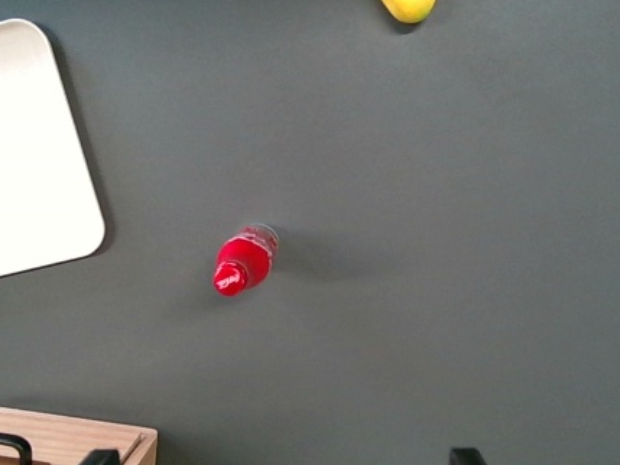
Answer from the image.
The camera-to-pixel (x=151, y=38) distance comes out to 613 millimeters.
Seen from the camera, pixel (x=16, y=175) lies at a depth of 630 millimeters.
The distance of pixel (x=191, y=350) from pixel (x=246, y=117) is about 278 millimeters.
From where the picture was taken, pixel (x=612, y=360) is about 654 millimeters away.
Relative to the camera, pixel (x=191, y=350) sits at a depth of 658 millimeters.
